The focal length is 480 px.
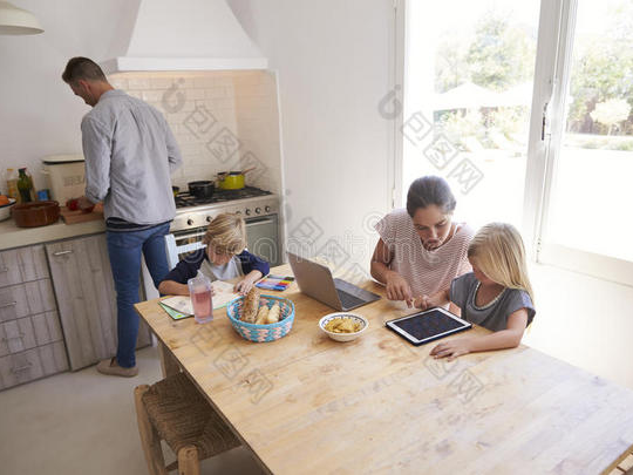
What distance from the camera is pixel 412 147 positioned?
2608mm

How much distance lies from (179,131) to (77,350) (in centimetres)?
172

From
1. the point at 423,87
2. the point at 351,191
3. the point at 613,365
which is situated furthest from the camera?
the point at 351,191

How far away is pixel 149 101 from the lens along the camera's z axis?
3478 millimetres

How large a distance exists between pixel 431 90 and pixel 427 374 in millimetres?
1649

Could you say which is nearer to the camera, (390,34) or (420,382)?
(420,382)

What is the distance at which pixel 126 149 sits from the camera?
255 cm

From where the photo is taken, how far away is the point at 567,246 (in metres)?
1.98

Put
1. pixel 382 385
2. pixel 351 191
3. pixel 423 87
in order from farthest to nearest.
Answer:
pixel 351 191
pixel 423 87
pixel 382 385

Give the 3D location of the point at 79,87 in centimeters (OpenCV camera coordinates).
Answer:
(-127, -80, 256)

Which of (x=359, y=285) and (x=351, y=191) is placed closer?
(x=359, y=285)

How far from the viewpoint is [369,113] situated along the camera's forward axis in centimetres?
273

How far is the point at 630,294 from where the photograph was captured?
1791mm

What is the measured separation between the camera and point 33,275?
2.70 m

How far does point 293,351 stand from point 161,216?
5.23 ft

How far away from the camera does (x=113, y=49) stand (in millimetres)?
3181

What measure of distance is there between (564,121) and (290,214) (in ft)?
6.82

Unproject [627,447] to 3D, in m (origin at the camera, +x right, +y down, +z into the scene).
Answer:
(0.69, 0.46, 1.05)

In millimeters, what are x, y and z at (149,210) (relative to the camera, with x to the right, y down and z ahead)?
(-937, -151, 2676)

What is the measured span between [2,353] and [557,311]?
115 inches

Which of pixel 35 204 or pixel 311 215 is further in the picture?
pixel 311 215

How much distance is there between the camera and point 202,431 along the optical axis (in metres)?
1.60

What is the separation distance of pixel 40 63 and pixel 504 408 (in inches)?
131
